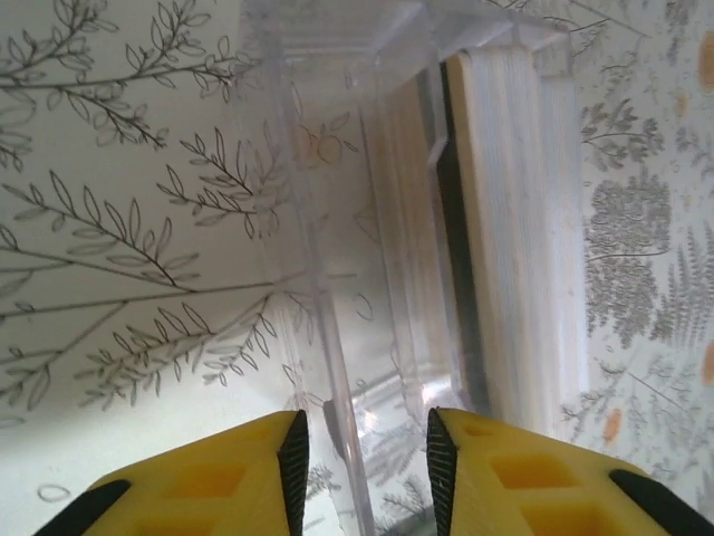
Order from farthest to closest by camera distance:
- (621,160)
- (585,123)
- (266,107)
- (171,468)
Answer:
(621,160)
(585,123)
(266,107)
(171,468)

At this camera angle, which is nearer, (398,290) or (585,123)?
(398,290)

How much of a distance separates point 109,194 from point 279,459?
0.069m

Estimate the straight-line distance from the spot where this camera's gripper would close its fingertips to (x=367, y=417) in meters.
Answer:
0.056

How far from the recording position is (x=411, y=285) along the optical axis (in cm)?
14.9

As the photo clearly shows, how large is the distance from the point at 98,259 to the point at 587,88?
0.713 ft

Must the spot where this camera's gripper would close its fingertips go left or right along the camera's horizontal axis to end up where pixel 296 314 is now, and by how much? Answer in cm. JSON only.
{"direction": "left", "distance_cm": 2.1}

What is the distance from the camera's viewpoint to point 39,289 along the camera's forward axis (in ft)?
0.297

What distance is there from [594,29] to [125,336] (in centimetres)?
23.5

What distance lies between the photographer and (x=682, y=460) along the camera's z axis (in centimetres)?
34.8

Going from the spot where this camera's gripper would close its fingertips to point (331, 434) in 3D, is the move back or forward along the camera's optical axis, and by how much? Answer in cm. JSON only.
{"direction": "forward", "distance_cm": 4.3}

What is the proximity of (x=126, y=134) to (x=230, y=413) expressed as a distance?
0.075 meters

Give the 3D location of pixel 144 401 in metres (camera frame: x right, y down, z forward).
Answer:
(-0.053, 0.032, 0.105)

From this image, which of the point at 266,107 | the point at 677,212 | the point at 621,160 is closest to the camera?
the point at 266,107

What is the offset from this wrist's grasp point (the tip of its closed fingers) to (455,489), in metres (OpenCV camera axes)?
(0.014, 0.002, -0.023)

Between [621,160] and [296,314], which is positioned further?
[621,160]

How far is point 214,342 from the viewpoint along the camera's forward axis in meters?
0.114

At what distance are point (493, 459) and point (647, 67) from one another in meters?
0.264

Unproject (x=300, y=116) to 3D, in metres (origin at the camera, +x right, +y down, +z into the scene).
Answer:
(-0.017, -0.042, 0.121)

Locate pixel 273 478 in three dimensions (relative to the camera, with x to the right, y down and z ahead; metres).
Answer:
(-0.013, 0.031, 0.064)

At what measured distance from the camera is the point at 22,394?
0.298ft

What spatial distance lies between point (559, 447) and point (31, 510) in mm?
109

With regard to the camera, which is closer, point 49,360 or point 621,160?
point 49,360

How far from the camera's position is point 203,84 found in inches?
4.14

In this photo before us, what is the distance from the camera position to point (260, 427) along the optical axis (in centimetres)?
8.1

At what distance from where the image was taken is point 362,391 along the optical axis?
0.145 metres

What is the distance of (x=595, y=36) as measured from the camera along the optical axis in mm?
206
